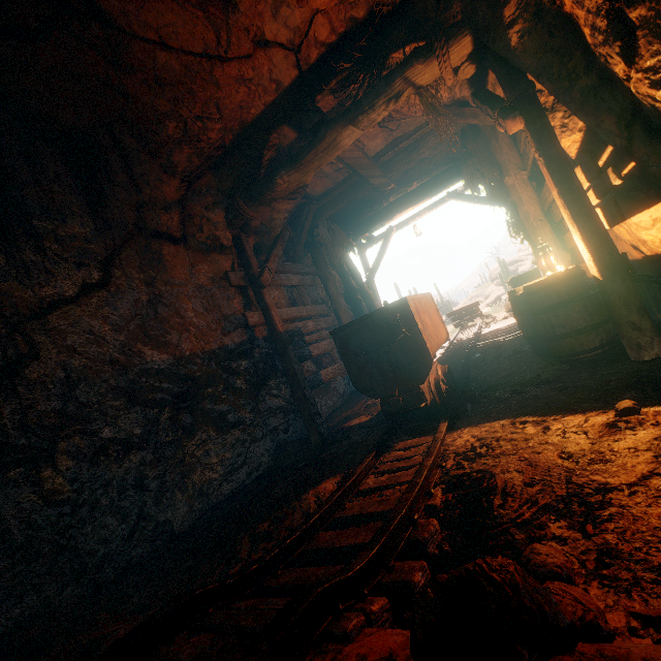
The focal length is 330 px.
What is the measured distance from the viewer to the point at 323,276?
7.71 metres

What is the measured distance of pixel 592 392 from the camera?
2.83m

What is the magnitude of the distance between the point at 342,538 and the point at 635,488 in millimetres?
1593

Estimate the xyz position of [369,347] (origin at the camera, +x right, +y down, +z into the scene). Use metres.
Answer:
(0.44, 0.19, 3.77)

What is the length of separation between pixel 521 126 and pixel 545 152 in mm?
382

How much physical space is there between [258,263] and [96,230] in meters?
2.49

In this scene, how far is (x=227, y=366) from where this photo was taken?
516 cm

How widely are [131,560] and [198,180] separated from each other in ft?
15.3

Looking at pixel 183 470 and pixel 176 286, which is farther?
pixel 176 286

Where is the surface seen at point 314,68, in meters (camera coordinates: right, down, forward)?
(-0.20, -3.20, 4.04)

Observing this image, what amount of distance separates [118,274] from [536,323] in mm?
5201

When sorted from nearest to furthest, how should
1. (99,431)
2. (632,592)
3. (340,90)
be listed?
(632,592)
(99,431)
(340,90)

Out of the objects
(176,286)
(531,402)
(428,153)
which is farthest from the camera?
(428,153)

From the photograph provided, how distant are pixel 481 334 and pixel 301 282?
540cm

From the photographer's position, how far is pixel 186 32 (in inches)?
119

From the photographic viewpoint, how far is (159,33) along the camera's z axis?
2969 mm

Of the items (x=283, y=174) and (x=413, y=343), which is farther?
(x=283, y=174)

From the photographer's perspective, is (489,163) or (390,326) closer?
(390,326)

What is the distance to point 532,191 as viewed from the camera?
5.68 metres

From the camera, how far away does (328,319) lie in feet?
24.2

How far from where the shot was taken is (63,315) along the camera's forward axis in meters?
3.44

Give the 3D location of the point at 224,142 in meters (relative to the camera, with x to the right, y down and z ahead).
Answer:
(-1.45, -2.59, 4.54)

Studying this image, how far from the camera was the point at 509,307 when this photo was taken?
996 centimetres
